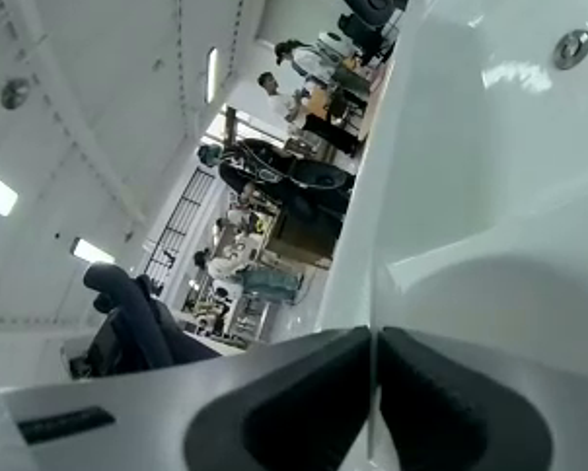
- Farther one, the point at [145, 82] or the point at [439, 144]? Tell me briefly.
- The point at [145, 82] is further away.
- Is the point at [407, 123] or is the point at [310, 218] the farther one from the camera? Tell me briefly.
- The point at [310, 218] is the farther one.
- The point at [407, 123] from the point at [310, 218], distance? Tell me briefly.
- I get 247.8cm.
